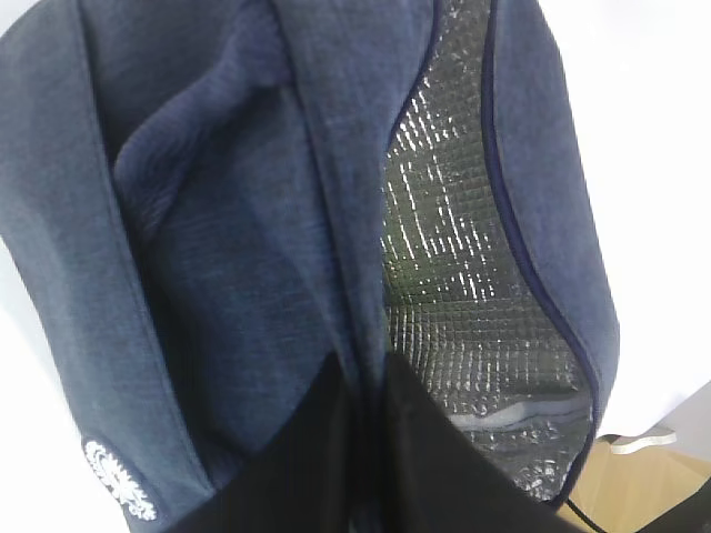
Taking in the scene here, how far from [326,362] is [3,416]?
23.4 cm

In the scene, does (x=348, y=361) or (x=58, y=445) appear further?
(x=58, y=445)

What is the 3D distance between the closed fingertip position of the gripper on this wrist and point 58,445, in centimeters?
23.0

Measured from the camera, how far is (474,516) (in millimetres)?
63

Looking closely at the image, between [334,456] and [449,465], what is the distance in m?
0.016

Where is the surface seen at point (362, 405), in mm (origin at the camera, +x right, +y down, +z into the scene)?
(1, 27, 93)

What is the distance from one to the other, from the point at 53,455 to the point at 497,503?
0.281 metres

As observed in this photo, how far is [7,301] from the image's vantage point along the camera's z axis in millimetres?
269

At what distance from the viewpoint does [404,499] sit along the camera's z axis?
69 millimetres

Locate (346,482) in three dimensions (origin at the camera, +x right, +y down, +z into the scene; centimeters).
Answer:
(-0.1, 3.1, 7.2)

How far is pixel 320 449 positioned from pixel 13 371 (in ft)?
0.826

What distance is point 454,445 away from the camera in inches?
3.22

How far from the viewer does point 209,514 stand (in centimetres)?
6.4

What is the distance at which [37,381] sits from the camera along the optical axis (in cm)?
27.5

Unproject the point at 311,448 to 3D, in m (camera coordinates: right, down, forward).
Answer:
(-0.006, 0.029, 0.080)

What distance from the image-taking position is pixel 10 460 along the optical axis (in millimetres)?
268

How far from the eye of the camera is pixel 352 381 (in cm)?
10.0

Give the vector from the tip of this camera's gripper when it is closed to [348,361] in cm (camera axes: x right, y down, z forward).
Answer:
(-0.4, -1.5, -2.0)

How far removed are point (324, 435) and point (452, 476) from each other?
21 millimetres

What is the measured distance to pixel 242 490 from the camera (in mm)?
70

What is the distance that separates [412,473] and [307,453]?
0.016m
